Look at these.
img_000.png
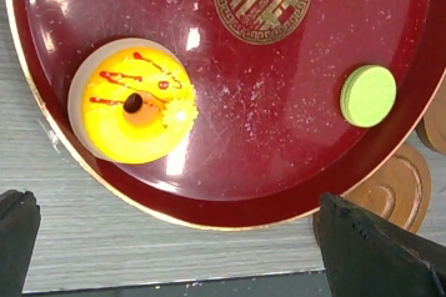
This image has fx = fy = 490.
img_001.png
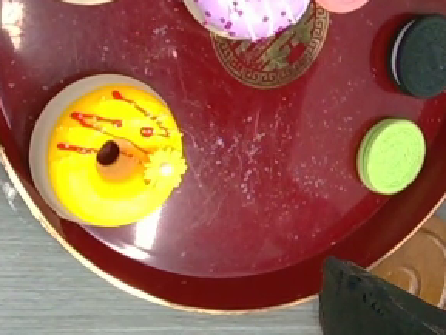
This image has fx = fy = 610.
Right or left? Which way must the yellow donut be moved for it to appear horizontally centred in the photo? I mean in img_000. Right
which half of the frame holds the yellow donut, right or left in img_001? Left
